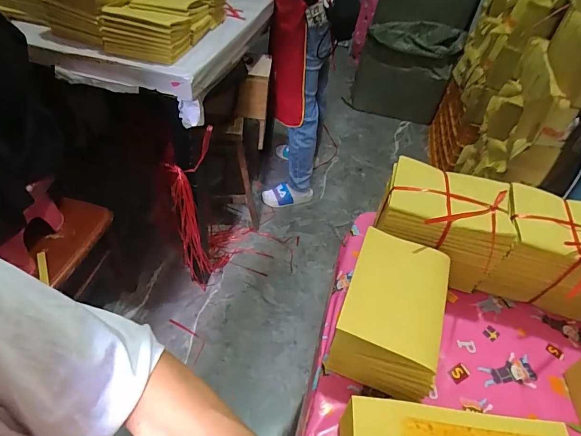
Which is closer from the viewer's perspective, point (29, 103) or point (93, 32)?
point (29, 103)

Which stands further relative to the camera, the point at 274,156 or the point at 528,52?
the point at 274,156

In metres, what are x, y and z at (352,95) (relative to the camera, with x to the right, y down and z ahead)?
(0.373, -0.745, 2.304)

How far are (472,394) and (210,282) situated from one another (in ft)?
3.474

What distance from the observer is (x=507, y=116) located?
4.401 feet

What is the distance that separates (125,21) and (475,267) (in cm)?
82.7

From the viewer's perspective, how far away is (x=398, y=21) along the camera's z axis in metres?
1.785

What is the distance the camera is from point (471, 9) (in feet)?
6.496

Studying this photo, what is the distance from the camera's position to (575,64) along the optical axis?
106.3cm

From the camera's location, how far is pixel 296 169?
5.250 ft

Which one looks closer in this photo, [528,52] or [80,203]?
[80,203]

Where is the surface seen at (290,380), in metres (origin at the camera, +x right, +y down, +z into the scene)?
(0.000, 0.518, 1.217)

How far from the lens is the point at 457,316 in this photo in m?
0.555

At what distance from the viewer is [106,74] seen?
850 millimetres

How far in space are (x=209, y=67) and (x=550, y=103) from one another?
0.945 meters

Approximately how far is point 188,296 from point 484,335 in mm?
1068

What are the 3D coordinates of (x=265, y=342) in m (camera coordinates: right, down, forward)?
(-0.083, 0.412, 1.263)

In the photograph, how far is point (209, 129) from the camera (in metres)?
0.993

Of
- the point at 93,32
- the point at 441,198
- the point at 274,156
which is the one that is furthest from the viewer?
the point at 274,156

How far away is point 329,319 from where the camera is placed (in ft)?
1.814

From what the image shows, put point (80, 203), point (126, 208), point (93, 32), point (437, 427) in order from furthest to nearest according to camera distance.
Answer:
point (126, 208) → point (80, 203) → point (93, 32) → point (437, 427)

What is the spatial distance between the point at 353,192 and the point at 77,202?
1.182 metres

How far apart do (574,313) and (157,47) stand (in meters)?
0.941
